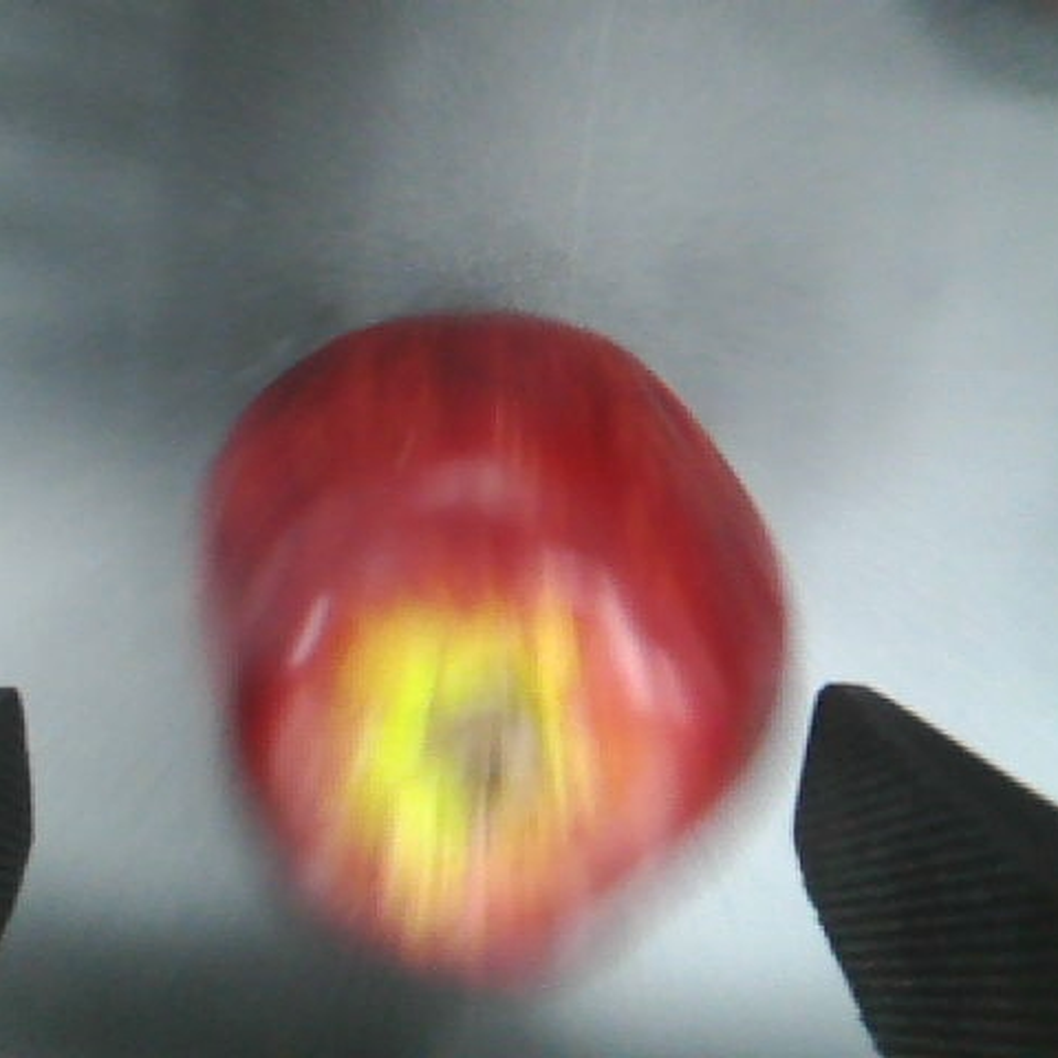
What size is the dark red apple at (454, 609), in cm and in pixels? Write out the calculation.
Real span ≈ 8.3 cm
Opposite edges: (258, 397), (673, 845)
Span in the image = √((673 − 258)² + (845 − 397)²) = 611 px
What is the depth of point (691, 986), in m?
0.193
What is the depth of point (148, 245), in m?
0.170
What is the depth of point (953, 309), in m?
0.165
